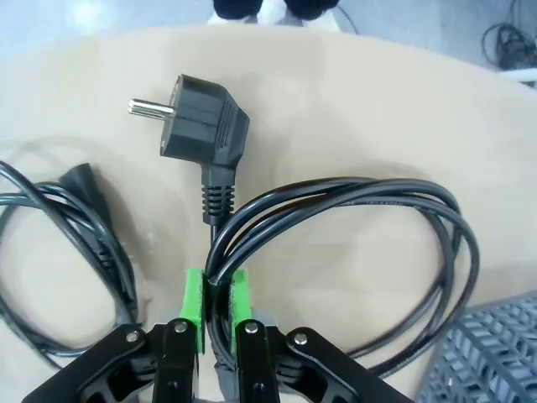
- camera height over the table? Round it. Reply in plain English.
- The lens's height over the table is 0.16 metres.
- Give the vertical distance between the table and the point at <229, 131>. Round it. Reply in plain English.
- Relative to the table, the height of the point at <229, 131> is 0.03 metres.
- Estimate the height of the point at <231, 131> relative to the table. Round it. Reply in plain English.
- Relative to the table, the height of the point at <231, 131> is 0.03 metres.
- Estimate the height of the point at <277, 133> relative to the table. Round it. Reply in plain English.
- Measured up from the table, the point at <277, 133> is at 0.00 metres.
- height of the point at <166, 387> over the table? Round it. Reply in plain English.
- Measured up from the table, the point at <166, 387> is at 0.10 metres.
